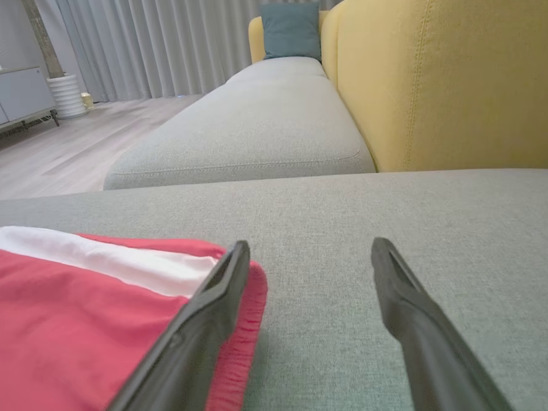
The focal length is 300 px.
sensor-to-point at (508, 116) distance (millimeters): 436
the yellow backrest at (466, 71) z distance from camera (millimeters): 420
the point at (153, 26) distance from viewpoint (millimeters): 3429
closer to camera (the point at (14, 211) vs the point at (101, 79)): point at (14, 211)
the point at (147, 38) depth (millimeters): 3485
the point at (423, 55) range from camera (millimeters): 435
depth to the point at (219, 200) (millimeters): 357
